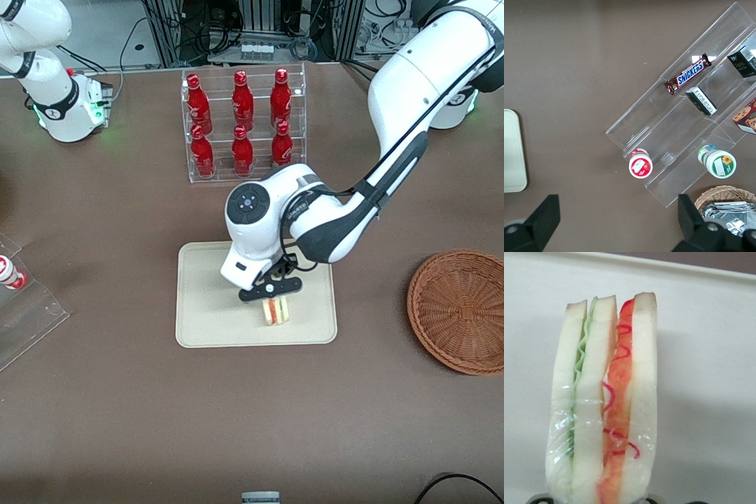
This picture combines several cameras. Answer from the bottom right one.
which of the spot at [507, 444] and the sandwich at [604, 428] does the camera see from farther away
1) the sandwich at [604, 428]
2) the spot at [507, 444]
2
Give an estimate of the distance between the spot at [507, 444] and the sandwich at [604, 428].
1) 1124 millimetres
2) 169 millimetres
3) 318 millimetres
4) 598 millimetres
2
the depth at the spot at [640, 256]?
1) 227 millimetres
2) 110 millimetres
1
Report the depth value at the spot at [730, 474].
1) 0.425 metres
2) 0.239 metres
2
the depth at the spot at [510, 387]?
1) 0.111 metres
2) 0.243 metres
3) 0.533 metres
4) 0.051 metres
2
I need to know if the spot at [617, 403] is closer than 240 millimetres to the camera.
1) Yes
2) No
1
